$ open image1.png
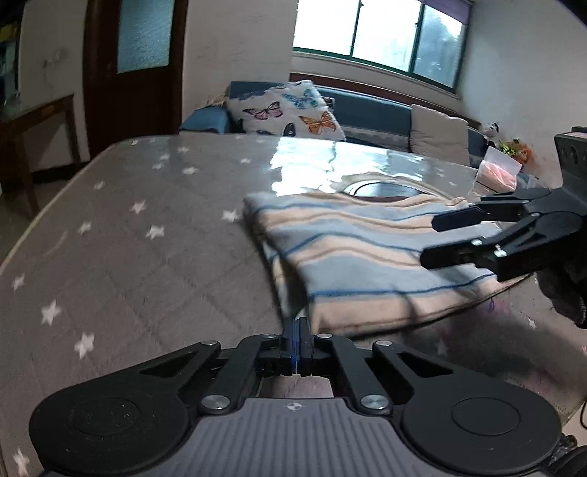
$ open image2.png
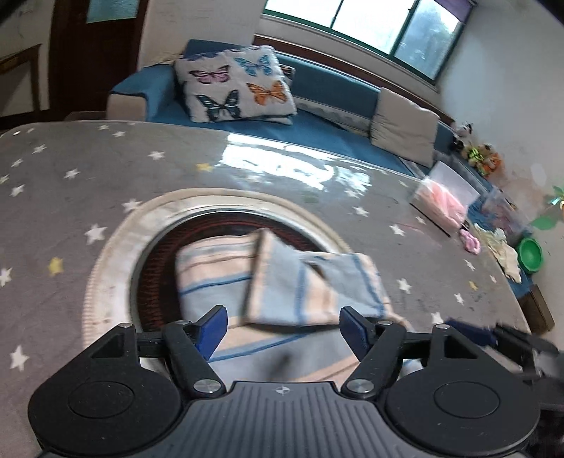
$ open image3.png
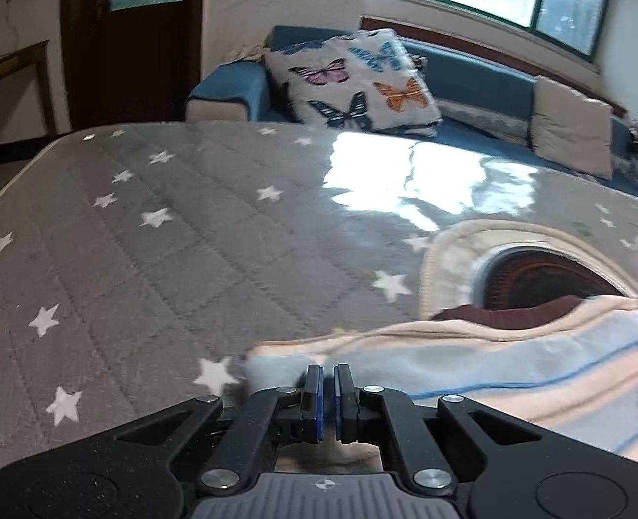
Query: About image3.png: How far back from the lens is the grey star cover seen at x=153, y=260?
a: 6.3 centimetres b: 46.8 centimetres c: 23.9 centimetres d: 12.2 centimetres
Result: c: 23.9 centimetres
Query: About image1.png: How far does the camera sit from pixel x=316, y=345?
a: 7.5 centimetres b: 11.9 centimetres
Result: b: 11.9 centimetres
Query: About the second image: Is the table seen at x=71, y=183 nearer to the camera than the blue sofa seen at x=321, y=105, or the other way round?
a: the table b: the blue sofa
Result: a: the table
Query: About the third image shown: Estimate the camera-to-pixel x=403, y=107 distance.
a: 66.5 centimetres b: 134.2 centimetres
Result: b: 134.2 centimetres
